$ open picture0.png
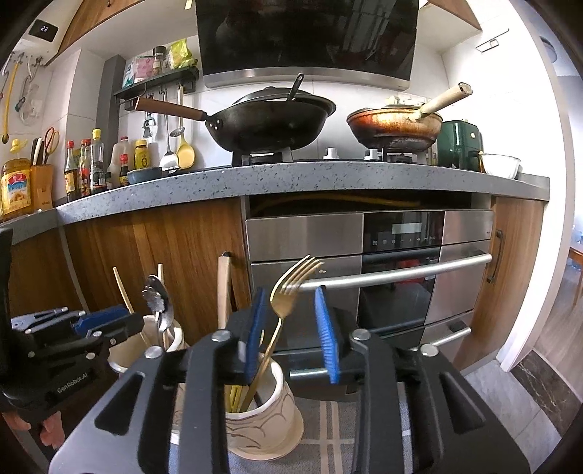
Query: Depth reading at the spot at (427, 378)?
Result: 54 mm.
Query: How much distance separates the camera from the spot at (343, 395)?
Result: 487 mm.
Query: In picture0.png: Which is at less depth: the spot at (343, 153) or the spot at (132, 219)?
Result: The spot at (132, 219).
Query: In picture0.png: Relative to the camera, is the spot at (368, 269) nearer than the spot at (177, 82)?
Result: Yes.
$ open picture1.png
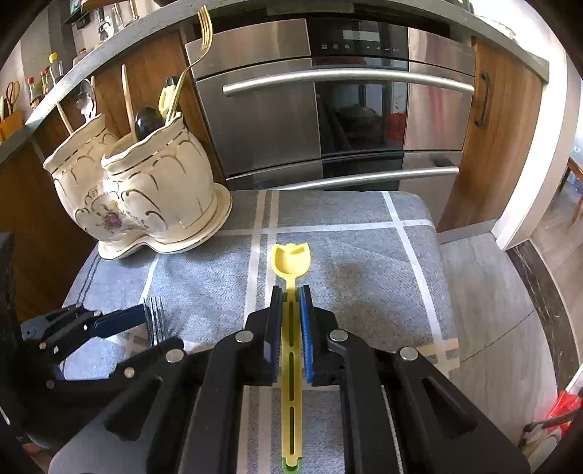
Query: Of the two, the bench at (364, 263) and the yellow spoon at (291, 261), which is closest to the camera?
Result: The yellow spoon.
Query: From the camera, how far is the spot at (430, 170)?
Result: 413 mm.
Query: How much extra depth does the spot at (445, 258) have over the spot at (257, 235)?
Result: 496 mm.
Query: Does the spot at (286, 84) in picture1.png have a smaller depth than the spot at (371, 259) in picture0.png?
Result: Yes.
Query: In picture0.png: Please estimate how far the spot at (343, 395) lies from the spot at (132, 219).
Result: 651 mm.
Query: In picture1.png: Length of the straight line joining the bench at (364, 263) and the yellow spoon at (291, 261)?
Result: 66 mm.
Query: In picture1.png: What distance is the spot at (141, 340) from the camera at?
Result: 148 mm.
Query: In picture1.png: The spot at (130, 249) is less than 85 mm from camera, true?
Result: No.
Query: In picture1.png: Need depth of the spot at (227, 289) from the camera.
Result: 173 mm.
